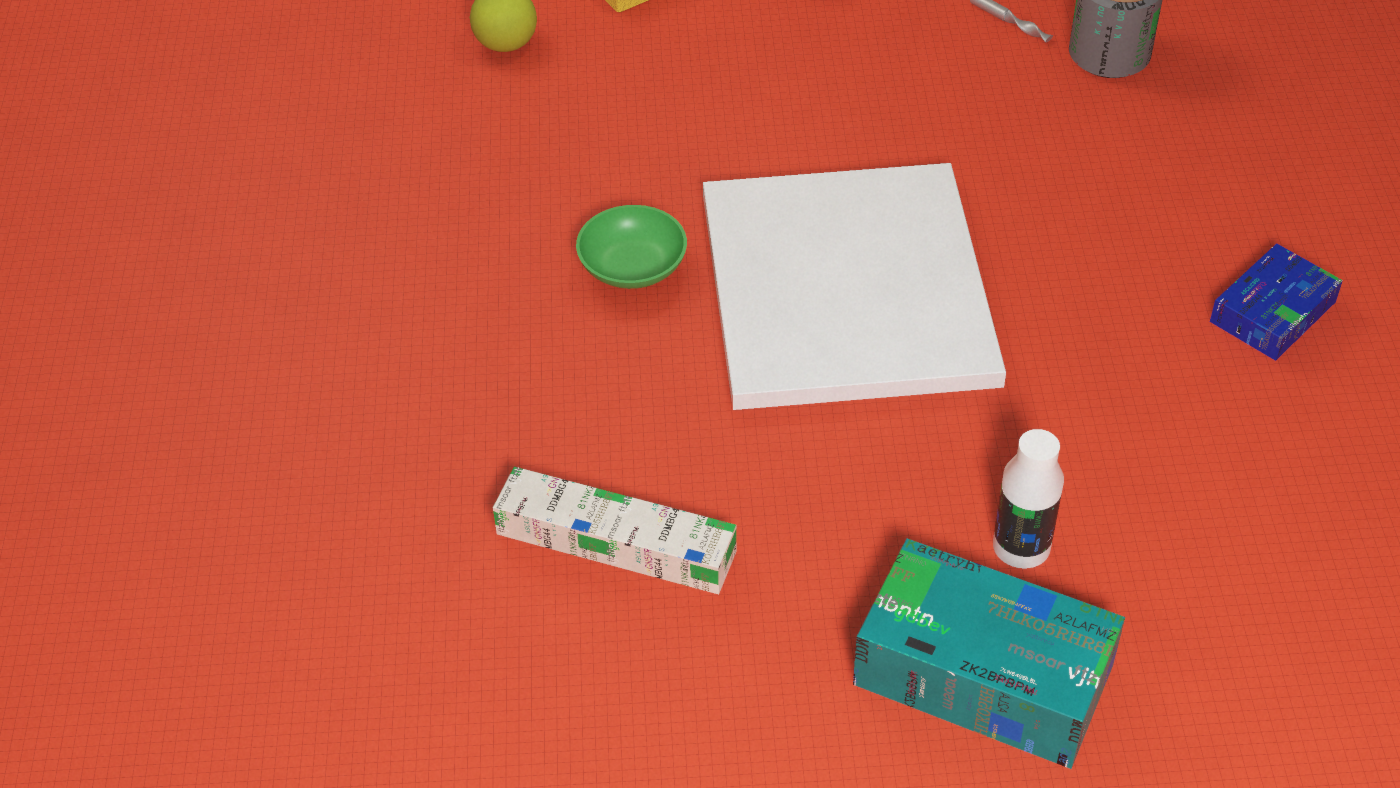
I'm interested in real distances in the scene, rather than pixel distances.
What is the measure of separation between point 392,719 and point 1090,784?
0.509m

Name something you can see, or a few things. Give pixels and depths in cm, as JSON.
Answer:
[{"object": "box", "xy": [616, 529], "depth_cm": 153.0}]

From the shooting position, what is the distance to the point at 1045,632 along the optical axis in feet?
4.680

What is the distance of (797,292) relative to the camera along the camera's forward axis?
5.626 ft

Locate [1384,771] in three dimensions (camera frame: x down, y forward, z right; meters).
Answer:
(0.270, 1.421, 0.490)

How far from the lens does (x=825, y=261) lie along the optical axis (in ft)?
5.706

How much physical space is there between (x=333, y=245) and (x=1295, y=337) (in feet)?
2.780

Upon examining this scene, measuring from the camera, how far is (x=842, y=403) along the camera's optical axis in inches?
65.28

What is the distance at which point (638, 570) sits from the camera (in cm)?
154.4

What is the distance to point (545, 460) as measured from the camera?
5.325 ft

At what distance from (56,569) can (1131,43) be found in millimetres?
1080

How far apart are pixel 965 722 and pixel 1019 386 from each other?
34.0 cm

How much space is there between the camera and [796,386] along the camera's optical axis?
164.4 cm

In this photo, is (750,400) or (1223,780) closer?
(1223,780)

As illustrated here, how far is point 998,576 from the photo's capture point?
146.0 cm

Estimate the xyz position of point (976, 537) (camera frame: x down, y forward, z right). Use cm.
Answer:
(11.3, 156.4, 21.8)

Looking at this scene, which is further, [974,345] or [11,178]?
[11,178]

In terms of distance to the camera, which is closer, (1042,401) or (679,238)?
(1042,401)
